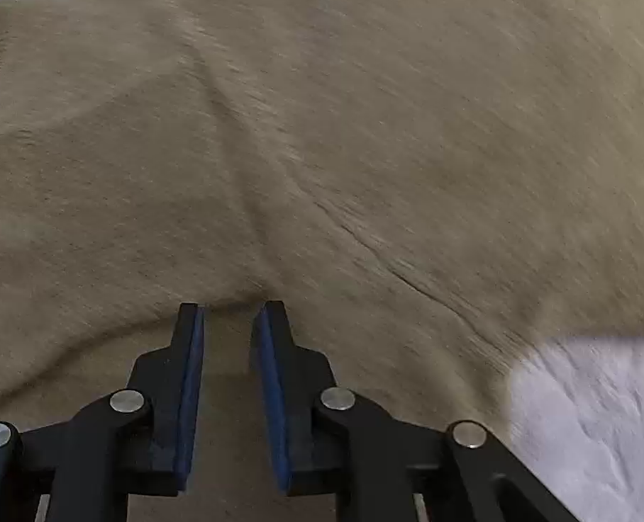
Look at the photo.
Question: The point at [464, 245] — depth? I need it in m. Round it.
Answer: 0.11 m

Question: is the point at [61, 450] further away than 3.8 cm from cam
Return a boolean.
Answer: true

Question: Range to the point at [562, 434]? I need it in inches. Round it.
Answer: 4 in

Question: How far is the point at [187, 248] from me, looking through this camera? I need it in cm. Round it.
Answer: 12 cm

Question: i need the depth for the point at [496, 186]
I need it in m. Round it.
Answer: 0.11 m

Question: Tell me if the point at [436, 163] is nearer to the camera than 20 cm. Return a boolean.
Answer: true

